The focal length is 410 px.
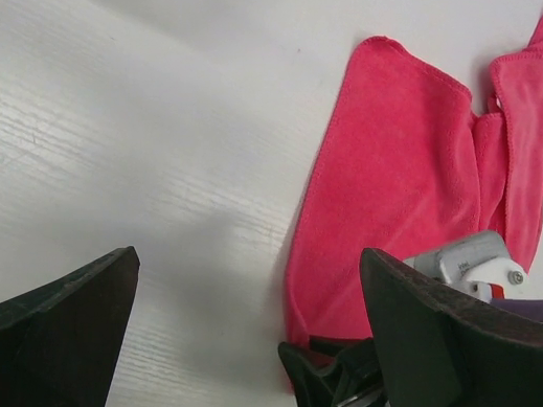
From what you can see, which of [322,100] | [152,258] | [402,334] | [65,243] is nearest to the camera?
[402,334]

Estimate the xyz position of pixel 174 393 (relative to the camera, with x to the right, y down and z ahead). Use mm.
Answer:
(-62, 121, 256)

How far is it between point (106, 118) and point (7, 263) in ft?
0.309

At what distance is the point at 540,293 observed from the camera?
1.533 feet

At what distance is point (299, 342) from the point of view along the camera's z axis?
0.297 m

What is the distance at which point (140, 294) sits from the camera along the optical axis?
0.803 feet

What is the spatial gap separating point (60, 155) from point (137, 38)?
0.083 meters

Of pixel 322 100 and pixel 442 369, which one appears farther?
pixel 322 100

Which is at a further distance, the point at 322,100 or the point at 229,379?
the point at 322,100

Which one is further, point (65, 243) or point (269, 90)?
point (269, 90)

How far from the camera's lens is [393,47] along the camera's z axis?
0.343m

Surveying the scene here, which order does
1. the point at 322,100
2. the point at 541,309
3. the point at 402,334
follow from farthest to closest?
1. the point at 322,100
2. the point at 541,309
3. the point at 402,334

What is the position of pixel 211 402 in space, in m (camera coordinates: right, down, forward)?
(-0.040, 0.133, 0.269)

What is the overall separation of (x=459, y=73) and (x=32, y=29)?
0.351 meters

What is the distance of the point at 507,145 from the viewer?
39.2 cm

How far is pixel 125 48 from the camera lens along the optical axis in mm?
239

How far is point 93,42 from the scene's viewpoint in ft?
0.755

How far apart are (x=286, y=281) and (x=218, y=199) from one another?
8.0 centimetres

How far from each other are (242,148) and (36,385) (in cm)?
21.0

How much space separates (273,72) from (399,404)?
9.17 inches

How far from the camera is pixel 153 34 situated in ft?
0.810

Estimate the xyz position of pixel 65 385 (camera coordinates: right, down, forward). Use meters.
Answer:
(-0.049, 0.043, 0.095)

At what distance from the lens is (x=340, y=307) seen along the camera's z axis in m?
0.321
